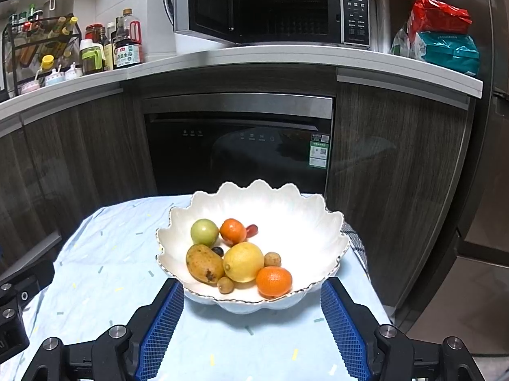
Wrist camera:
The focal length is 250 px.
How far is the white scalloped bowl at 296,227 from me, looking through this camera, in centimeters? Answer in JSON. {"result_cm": 43.5}
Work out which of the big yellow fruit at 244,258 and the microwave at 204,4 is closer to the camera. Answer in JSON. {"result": "big yellow fruit"}
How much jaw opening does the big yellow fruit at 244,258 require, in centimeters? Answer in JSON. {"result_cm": 4.8}
